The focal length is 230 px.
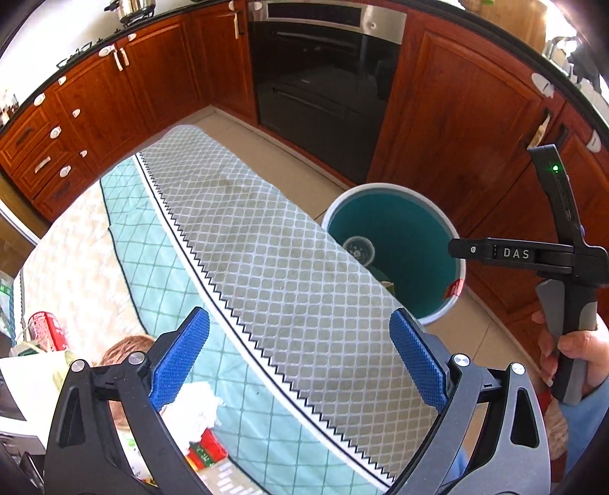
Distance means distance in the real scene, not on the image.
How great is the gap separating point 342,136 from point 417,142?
26.7 cm

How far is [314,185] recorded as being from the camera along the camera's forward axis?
932mm

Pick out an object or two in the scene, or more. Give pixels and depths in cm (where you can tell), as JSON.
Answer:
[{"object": "black oven", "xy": [320, 76], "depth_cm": 56.4}, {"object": "grey patterned tablecloth", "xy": [267, 248], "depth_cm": 24.2}, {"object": "bottle", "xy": [358, 249], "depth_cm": 41.5}, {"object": "bin", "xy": [385, 187], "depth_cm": 35.9}, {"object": "red packet", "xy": [206, 453]}, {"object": "red can", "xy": [46, 331]}]

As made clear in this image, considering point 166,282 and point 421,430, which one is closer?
point 421,430

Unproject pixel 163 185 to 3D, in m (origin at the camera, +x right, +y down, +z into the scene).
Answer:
(-0.195, -0.091, 0.292)

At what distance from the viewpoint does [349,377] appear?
7.08 inches

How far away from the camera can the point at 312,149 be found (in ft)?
2.83

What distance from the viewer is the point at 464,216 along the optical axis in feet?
1.68

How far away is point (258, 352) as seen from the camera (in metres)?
0.19

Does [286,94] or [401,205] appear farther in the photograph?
[286,94]

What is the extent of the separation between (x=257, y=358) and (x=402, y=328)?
141 millimetres

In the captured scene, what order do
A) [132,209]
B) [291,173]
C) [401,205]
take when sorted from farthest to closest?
[291,173] > [401,205] > [132,209]

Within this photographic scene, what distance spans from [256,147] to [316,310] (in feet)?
3.36

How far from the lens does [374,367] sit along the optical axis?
0.18 metres

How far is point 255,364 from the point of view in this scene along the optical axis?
186 millimetres

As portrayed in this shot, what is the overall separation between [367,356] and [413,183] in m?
0.56

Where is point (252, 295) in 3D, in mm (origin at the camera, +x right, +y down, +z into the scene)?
(-43, 46, 218)

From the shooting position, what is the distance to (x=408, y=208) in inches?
14.66
